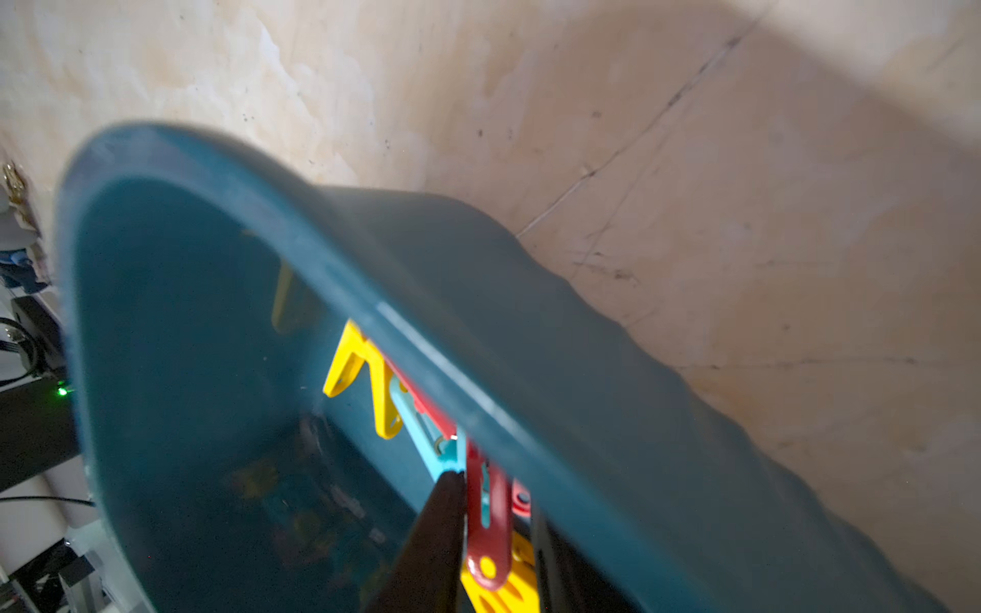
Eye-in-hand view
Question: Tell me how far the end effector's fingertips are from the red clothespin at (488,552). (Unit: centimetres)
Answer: 1.2 cm.

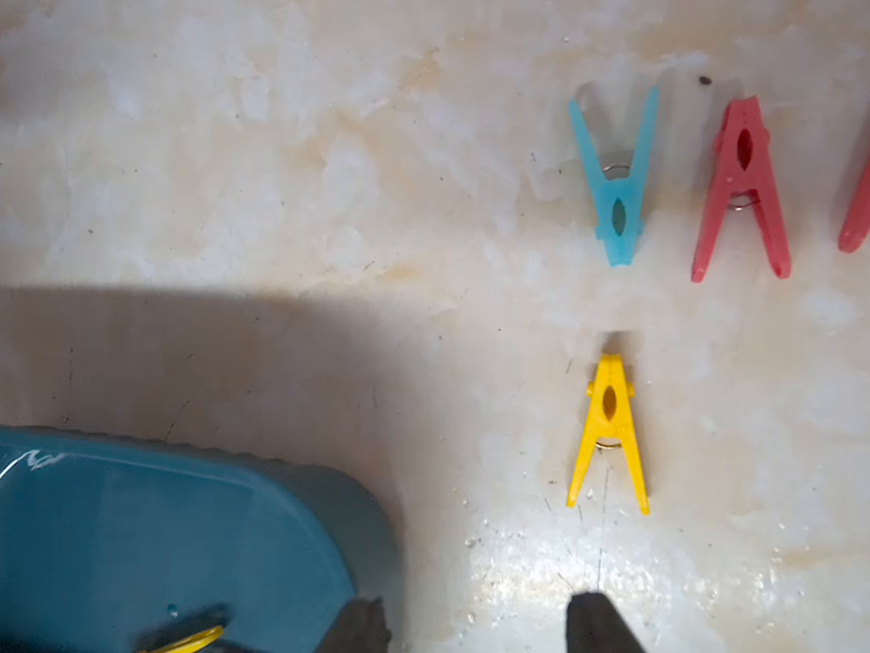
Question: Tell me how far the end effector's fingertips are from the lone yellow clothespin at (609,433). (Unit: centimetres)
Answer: 11.0 cm.

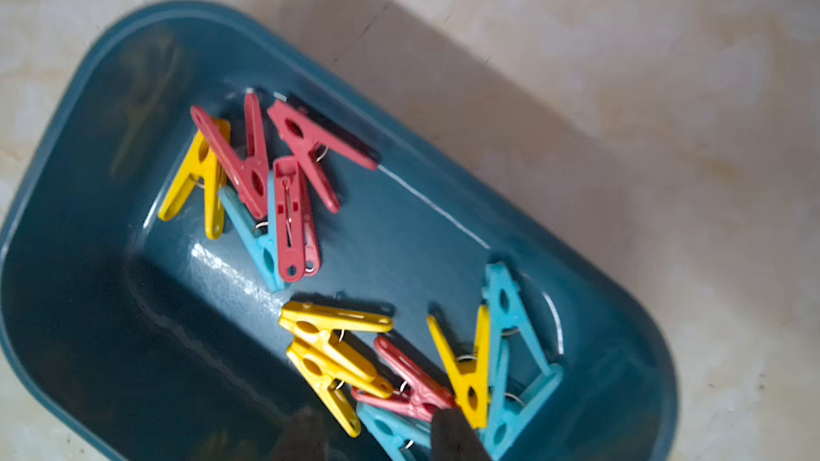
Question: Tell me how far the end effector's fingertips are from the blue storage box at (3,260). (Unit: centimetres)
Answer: 16.2 cm.

